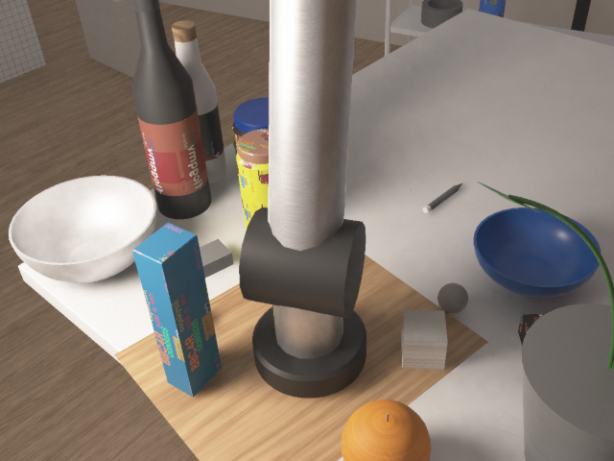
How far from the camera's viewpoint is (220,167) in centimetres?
101.0

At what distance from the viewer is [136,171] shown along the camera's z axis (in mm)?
2748

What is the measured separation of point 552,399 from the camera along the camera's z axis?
539mm

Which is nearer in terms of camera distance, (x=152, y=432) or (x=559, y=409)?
(x=559, y=409)

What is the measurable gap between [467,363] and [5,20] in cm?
323.6

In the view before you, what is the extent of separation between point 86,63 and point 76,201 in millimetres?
2859

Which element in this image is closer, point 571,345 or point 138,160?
point 571,345

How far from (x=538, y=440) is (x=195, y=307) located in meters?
0.330

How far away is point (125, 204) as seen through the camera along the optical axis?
36.49 inches

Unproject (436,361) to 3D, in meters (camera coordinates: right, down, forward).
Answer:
(0.135, 0.137, 0.722)

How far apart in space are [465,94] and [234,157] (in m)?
0.423

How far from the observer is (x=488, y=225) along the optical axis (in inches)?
33.77

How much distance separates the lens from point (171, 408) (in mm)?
706

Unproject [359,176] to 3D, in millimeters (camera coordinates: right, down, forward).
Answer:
(77, -80, 1014)

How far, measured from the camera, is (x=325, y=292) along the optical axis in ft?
2.038

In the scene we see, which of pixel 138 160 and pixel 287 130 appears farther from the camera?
pixel 138 160

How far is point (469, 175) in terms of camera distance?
100.4 cm
